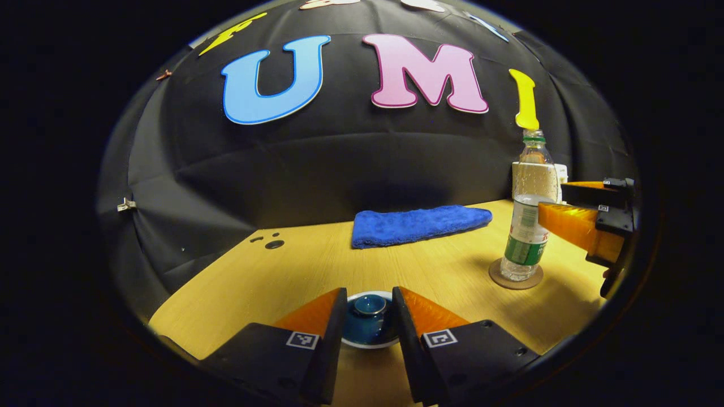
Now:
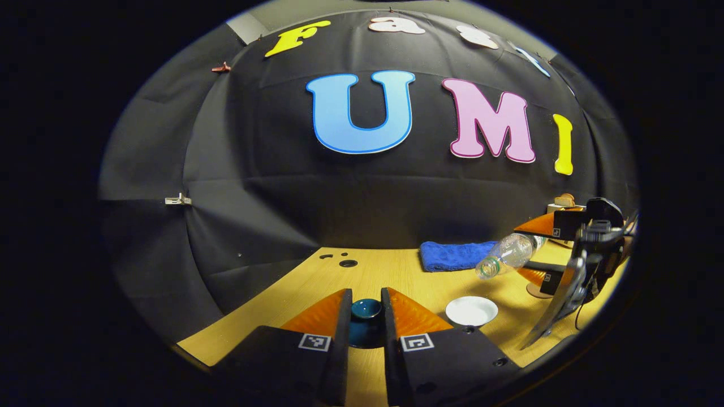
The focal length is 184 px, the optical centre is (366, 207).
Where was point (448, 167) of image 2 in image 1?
[372, 121]
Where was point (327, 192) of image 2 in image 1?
[244, 170]
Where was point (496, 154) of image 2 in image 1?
[435, 102]
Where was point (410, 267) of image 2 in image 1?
[339, 244]
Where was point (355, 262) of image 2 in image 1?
[282, 242]
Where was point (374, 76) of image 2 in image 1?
[287, 45]
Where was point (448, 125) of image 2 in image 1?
[369, 77]
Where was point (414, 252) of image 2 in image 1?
[349, 225]
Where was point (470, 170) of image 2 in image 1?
[402, 122]
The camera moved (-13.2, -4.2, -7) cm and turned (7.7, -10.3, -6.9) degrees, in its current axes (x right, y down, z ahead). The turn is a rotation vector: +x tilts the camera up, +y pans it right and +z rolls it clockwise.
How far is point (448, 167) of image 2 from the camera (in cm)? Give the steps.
In image 1: (372, 121)
Lens distortion: too large to triangulate
Depth by eye ≈ 49.8 cm
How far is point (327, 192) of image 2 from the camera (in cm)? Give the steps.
In image 1: (244, 170)
Lens distortion: too large to triangulate
Depth by eye ≈ 57.0 cm
